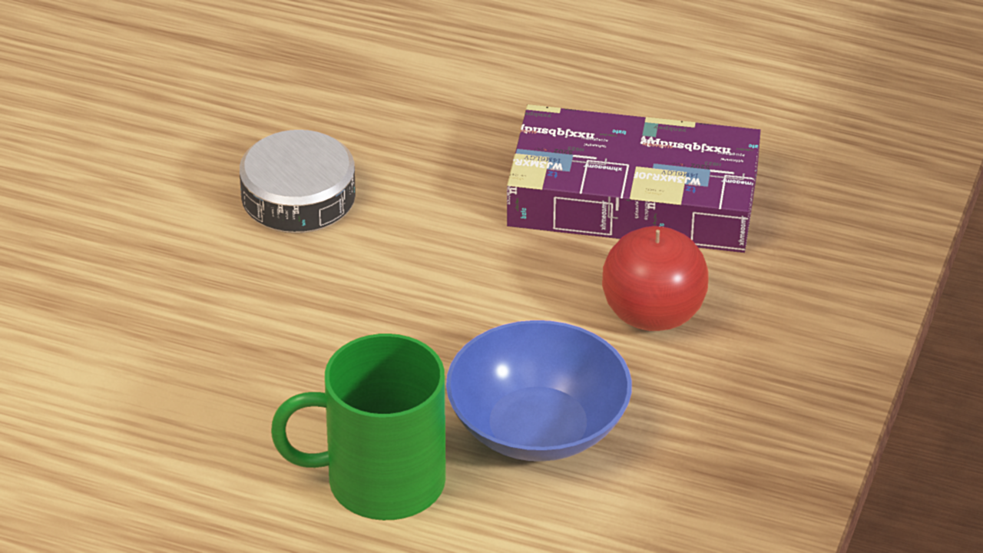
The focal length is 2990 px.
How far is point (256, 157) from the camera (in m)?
2.205
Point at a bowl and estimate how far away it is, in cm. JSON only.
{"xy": [538, 389], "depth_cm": 207.0}
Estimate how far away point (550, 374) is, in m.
2.072
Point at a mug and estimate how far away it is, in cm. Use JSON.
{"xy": [374, 445], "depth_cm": 193.6}
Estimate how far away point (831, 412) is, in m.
2.060
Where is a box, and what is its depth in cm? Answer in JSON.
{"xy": [633, 176], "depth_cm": 218.1}
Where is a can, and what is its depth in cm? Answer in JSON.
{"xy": [297, 181], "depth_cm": 218.5}
